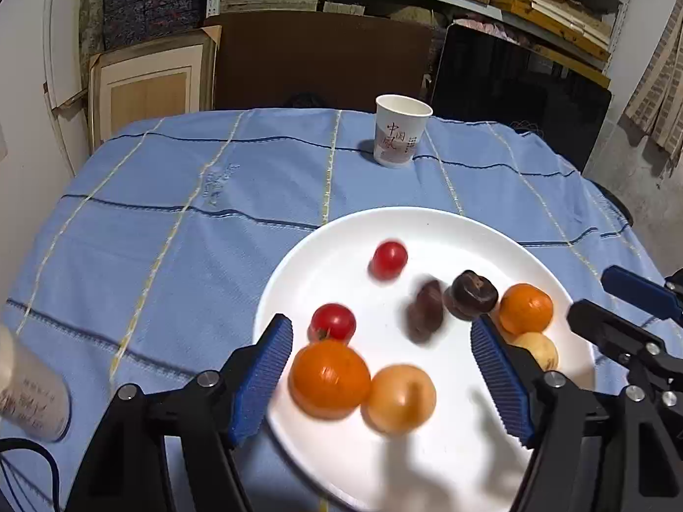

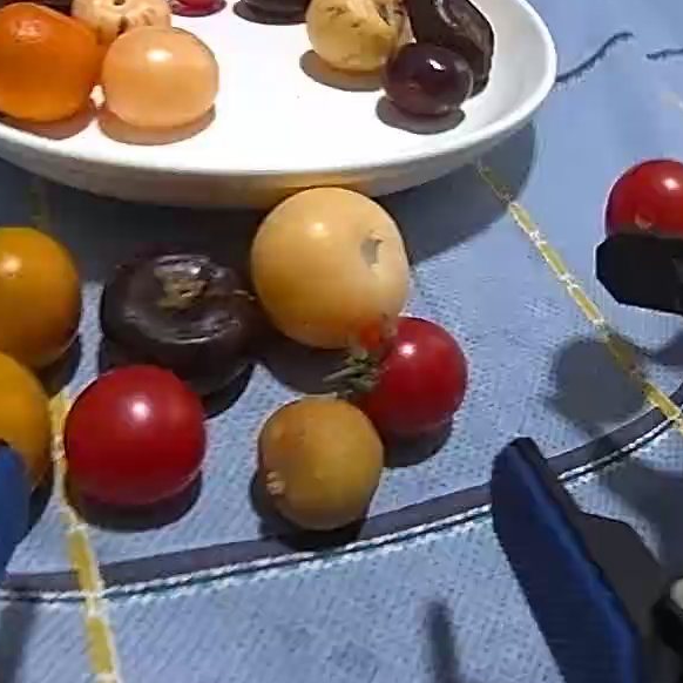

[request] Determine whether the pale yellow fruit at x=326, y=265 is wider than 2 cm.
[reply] yes
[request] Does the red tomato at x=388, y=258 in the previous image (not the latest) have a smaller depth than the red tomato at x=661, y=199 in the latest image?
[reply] no
